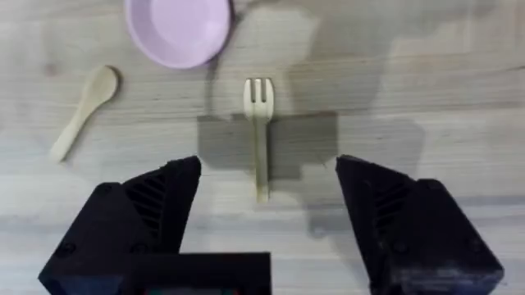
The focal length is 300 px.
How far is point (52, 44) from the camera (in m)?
0.250
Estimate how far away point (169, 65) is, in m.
0.236
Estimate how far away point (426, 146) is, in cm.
25.1
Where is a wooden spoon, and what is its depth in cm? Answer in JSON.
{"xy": [82, 111], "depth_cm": 26.3}
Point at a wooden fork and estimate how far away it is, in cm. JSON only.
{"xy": [258, 130], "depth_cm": 25.7}
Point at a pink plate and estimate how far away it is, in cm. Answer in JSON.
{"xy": [178, 29], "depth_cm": 23.3}
